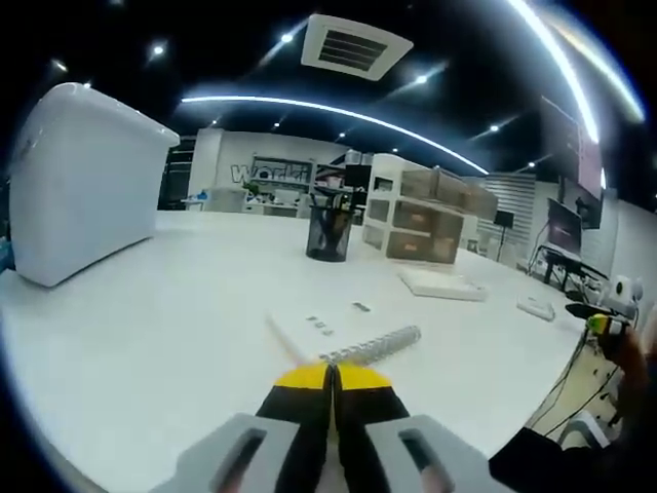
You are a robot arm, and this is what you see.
The distance between the lens and point x=459, y=301 is 28.8 centimetres.
The camera sees point x=403, y=287 at a depth of 31.9 centimetres.
Of point x=281, y=351 and point x=299, y=175, the one nearer the lens is point x=281, y=351.
